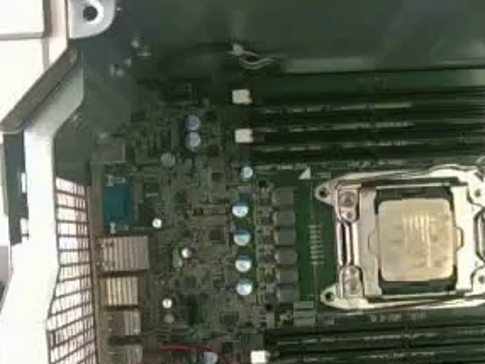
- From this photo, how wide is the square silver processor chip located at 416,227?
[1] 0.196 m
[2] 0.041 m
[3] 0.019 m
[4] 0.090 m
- [2]
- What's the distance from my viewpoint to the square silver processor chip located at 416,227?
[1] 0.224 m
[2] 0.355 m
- [2]
